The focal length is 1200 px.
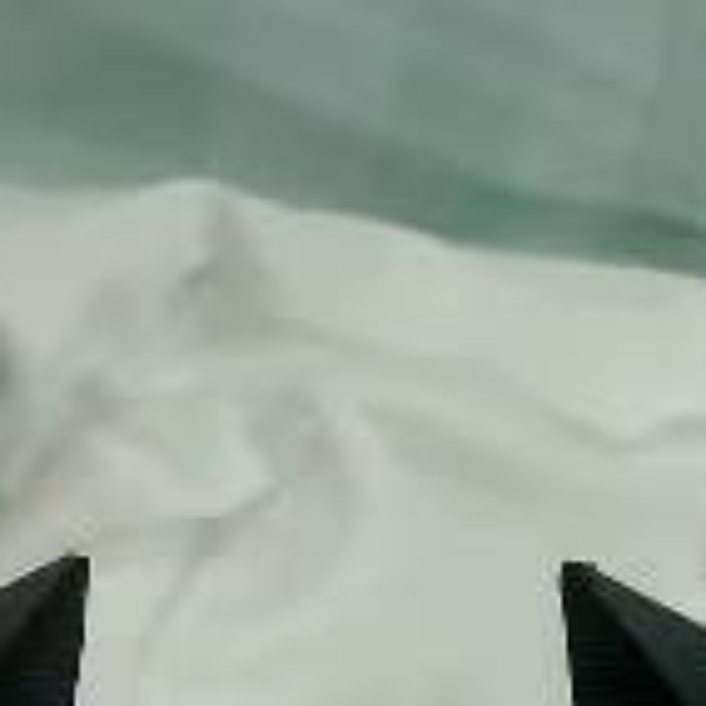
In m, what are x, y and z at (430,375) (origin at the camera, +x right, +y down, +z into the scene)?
(0.018, 0.005, 0.275)

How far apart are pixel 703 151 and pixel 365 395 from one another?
118mm

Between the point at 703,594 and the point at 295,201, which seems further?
the point at 703,594

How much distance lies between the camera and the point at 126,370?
0.22 meters

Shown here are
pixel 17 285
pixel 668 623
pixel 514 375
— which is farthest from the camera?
pixel 514 375

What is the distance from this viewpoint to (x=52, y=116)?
20.5 cm

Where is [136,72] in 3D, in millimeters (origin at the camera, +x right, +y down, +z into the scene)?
(-38, -49, 211)

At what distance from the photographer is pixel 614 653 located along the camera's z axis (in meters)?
0.10

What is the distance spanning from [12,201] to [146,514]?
69 millimetres

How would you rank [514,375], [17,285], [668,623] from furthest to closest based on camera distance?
[514,375] → [17,285] → [668,623]

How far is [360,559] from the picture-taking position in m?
0.28

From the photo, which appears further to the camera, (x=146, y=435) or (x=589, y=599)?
(x=146, y=435)

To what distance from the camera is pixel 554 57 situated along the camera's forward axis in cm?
26.8

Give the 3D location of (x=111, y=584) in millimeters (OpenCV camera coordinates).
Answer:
(-49, 47, 239)

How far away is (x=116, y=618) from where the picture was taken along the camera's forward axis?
0.24 m

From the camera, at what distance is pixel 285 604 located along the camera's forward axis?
271 mm

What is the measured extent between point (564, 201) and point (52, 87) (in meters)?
0.13

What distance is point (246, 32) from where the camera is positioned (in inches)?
8.55

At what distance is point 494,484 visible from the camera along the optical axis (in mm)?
303

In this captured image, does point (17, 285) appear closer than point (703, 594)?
Yes

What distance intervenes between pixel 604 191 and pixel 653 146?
1.9cm

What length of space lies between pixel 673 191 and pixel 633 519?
0.320ft
